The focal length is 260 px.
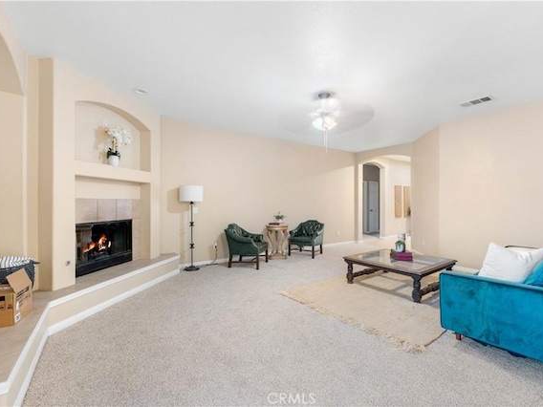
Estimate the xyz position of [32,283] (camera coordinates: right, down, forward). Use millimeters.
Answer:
(-2196, 734, 2440)

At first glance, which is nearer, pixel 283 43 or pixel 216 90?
pixel 283 43

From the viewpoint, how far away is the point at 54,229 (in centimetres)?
288

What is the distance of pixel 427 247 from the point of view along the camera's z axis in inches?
217

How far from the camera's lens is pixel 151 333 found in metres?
2.52

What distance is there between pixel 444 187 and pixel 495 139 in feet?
3.73

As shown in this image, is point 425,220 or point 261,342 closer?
point 261,342

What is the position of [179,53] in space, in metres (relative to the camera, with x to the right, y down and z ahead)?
(-0.94, -1.54, 2.66)

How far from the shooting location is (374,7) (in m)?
1.94

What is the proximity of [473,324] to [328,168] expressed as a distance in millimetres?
5525

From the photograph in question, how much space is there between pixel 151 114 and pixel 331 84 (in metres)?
2.98

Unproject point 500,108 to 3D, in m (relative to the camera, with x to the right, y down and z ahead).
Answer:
(3.73, -1.55, 4.04)

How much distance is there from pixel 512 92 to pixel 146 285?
5.84 metres

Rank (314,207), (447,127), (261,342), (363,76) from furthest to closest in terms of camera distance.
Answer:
1. (314,207)
2. (447,127)
3. (363,76)
4. (261,342)

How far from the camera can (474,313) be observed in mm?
2105

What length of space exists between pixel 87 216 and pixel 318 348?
131 inches

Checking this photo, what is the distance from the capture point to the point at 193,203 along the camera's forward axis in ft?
16.4

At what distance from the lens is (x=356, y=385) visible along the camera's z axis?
178 cm

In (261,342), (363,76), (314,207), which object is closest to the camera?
(261,342)

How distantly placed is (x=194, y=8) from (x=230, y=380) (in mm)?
2834

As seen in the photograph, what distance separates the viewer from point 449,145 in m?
4.76

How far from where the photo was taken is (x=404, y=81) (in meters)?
3.14

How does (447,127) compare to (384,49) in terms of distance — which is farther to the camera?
(447,127)
